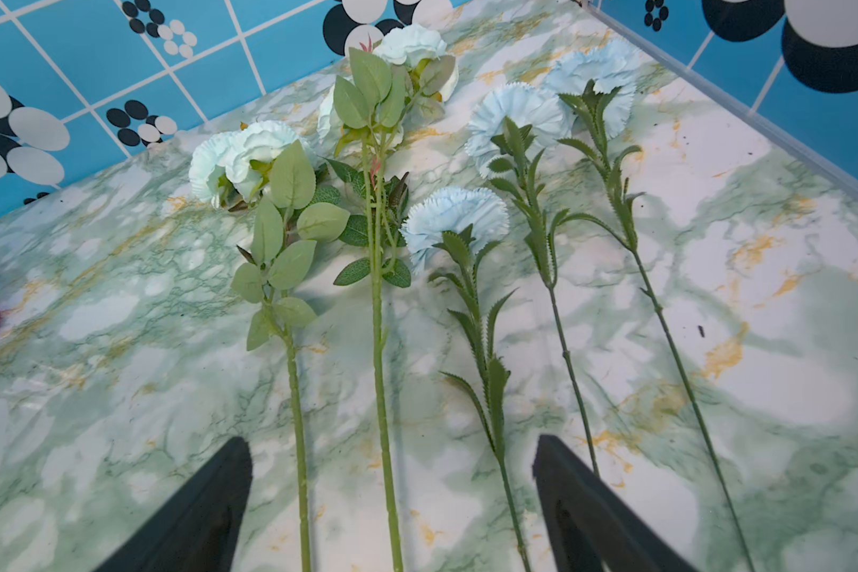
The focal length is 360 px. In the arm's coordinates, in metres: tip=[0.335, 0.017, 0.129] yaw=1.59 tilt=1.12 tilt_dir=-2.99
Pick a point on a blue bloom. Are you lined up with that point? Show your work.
Blue bloom: pixel (456, 208)
Spot straight below the gripper: (444, 498)
Offset right in the image ≈ 0.029 m
Offset up in the image ≈ 0.135 m
Image right, in the arm's axes = (cos(yaw), sin(yaw)) = (cos(1.59), sin(1.59)) = (-0.019, 1.000)
Image up, in the arm's axes = (-sin(yaw), cos(yaw)) = (-1.000, -0.019)
Move = offset right × image right + offset up × image up = 0.029 × (-0.019, 1.000) + 0.135 × (-1.000, -0.019) = (-0.136, 0.026) m
New position = tip + move = (0.335, 0.017) + (-0.136, 0.026) = (0.199, 0.043) m
Length of the move = √((-0.136)² + 0.026²) = 0.138 m
Lined up (within 0.02 m)? 0.138 ≥ 0.02, so no
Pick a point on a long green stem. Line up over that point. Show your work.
Long green stem: pixel (648, 290)
Spot straight below the gripper: (444, 498)
Offset right in the image ≈ 0.133 m
Offset up in the image ≈ 0.097 m
Image right, in the arm's axes = (cos(yaw), sin(yaw)) = (cos(1.59), sin(1.59)) = (-0.019, 1.000)
Image up, in the arm's axes = (-sin(yaw), cos(yaw)) = (-1.000, -0.019)
Move = offset right × image right + offset up × image up = 0.133 × (-0.019, 1.000) + 0.097 × (-1.000, -0.019) = (-0.100, 0.131) m
New position = tip + move = (0.335, 0.017) + (-0.100, 0.131) = (0.235, 0.148) m
Length of the move = √((-0.100)² + 0.131²) = 0.165 m
Lined up already (within 0.02 m)? 0.165 ≥ 0.02, so no
